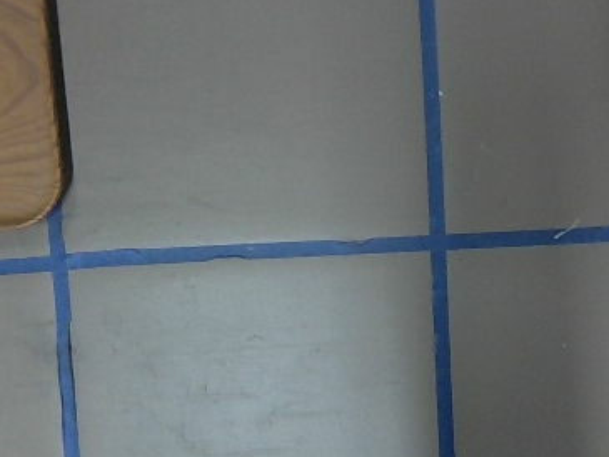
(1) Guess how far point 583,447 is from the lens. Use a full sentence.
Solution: The camera is separated from point 583,447 by 478 millimeters.
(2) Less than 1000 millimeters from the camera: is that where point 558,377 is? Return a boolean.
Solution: true
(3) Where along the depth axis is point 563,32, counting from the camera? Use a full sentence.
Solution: Looking through the camera, point 563,32 is about 468 millimeters away.
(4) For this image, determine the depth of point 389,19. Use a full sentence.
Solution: The depth of point 389,19 is 478 millimeters.
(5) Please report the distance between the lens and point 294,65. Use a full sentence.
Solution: The camera is separated from point 294,65 by 485 millimeters.
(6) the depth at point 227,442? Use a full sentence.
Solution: The z-distance from the camera to point 227,442 is 499 millimeters.
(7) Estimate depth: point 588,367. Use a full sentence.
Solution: Seen from the camera, point 588,367 lies at a depth of 475 millimeters.
